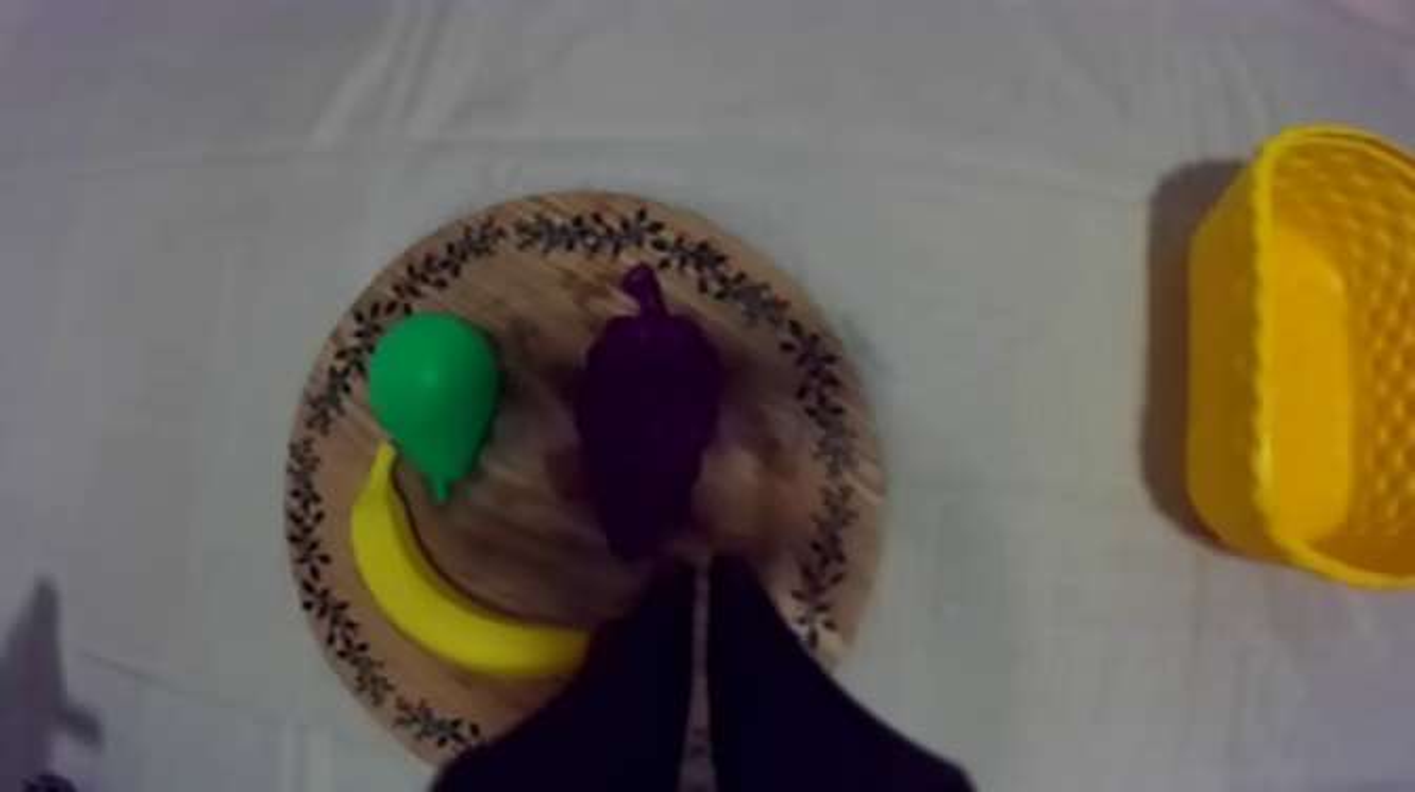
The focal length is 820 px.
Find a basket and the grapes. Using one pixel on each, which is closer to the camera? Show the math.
Basket: at (1296, 380), depth ~ 38.9 cm
Grapes: at (649, 422), depth ~ 34.5 cm
Comparison: 34.5 < 38.9
Closer: grapes
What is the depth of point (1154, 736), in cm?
36.7
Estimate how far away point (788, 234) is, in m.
0.407
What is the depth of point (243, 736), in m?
0.376
